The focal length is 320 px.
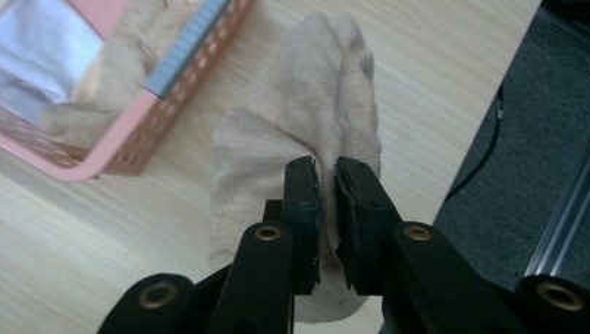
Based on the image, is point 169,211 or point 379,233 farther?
point 169,211

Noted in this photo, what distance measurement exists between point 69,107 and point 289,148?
0.155m

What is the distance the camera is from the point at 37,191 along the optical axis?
0.808 feet

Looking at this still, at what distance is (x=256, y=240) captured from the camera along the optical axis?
2.72 inches

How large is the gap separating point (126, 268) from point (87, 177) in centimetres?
10.4

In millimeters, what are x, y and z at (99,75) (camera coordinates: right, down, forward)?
(-152, -71, 246)

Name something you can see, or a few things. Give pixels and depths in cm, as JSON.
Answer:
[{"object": "beige sock", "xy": [310, 135], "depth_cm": 13.0}]

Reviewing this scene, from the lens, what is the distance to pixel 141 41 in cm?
25.4

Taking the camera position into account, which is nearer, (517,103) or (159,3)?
(159,3)

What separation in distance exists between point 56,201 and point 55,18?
0.144 m

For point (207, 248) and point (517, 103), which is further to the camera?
point (517, 103)

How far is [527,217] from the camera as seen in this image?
93.8cm

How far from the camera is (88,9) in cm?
26.5

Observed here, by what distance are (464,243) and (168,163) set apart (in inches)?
36.16

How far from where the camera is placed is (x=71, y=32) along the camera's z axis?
253 mm

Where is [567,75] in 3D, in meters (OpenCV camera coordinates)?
(0.864, -0.291, 0.996)

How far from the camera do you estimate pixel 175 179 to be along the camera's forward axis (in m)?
0.255

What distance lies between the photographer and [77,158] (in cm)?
20.3
